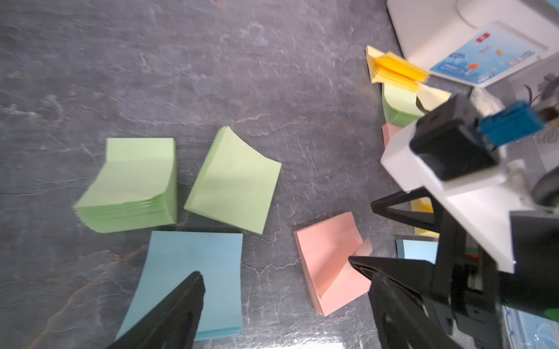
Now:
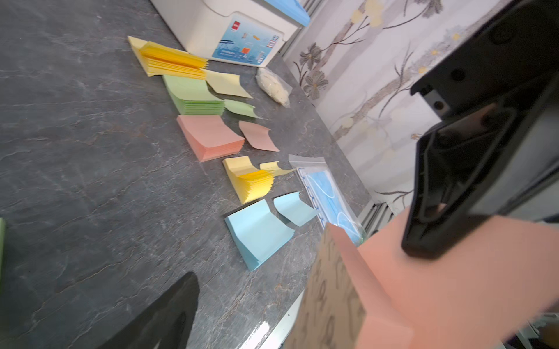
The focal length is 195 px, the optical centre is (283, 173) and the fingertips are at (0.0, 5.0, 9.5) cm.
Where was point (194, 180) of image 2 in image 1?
[380, 188]
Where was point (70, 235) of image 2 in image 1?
[301, 191]
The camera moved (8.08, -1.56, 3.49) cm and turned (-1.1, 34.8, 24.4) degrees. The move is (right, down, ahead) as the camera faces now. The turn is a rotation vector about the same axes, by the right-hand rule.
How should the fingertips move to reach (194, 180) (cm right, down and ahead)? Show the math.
In image 1: (380, 188)
Lens distortion: small
Without the rotation = (380, 188) rotated by (1.1, -34.8, -24.4) degrees = (255, 170)
Shift in x = 255 − 194 = 61 px
Pixels from centre = 255 − 283 = -28 px
Depth = (focal length × move right − pixels from centre × move ahead) ÷ shift = (195 × 8.08 − (-28) × 3.49) ÷ 61 = (1575.6 − (-97.72)) ÷ 61 = 1673.32 ÷ 61 = 27.4 cm
Right of the camera = (x − centre x) × depth ÷ focal length = (194 − 283) × 27.4 ÷ 195 = -12.5 cm
Down from the camera = (y − centre y) × depth ÷ focal length = (180 − 173) × 27.4 ÷ 195 = 1.0 cm
Offset = (right, down, depth) − fingertips = (-12.5, 1.0, 27.4) − (0.0, 5.0, 9.5) = (-12.5, -4.0, 17.9) cm
Between the fingers? no
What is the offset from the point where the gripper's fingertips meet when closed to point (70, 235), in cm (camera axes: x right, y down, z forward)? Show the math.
In image 1: (301, 191)
Lens distortion: small
Without the rotation = (301, 191) rotated by (1.1, -34.8, -24.4) degrees = (183, 207)
Shift in x = 183 − 70 = 113 px
Pixels from centre = 183 − 283 = -100 px
Depth = (focal length × move right − pixels from centre × move ahead) ÷ shift = (195 × 8.08 − (-100) × 3.49) ÷ 113 = (1575.6 − (-349)) ÷ 113 = 1924.6 ÷ 113 = 17.0 cm
Right of the camera ≈ -18.7 cm
Down from the camera ≈ 5.1 cm
Offset = (right, down, depth) − fingertips = (-18.7, 5.1, 17.0) − (0.0, 5.0, 9.5) = (-18.7, 0.1, 7.5) cm
Between the fingers? no
